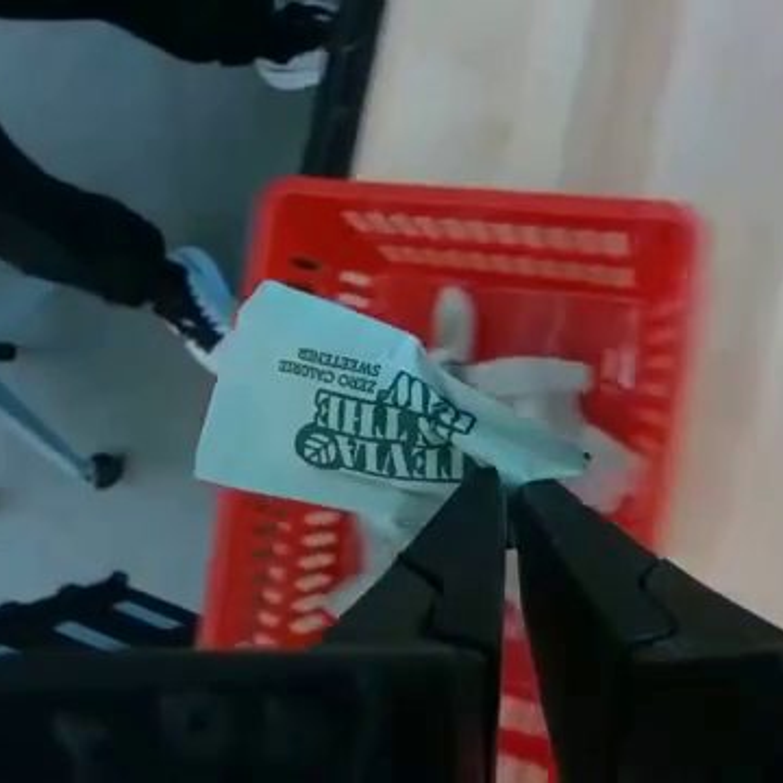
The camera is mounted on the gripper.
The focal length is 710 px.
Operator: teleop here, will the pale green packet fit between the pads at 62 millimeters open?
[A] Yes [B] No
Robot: [A] Yes
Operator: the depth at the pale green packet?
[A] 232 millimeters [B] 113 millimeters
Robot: [B] 113 millimeters
